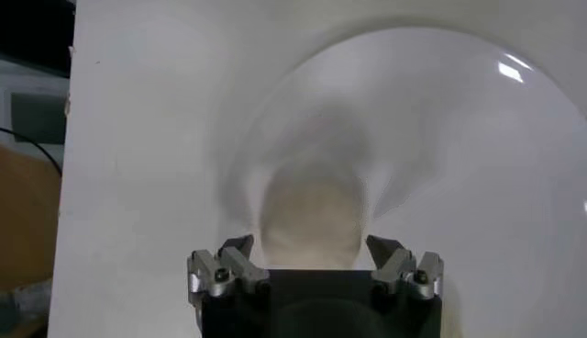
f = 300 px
Query: What is the direct line distance between the spot at (304, 169) and the baozi at pixel (310, 219)?
Result: They're about 4 centimeters apart.
Query: Estimate how far from the lens the baozi at pixel (310, 219) is.
Result: Roughly 25 centimeters.
Query: Please determine how far apart the spot at (427, 23) and the spot at (497, 255) are.
Result: About 21 centimeters, straight-line.
Query: Would you say the spot at (304, 169) sits under 9.9 centimeters away from the camera? True or false?
Result: false
Query: More than 13 centimeters between the camera and the spot at (182, 303)? True or false?
Result: true
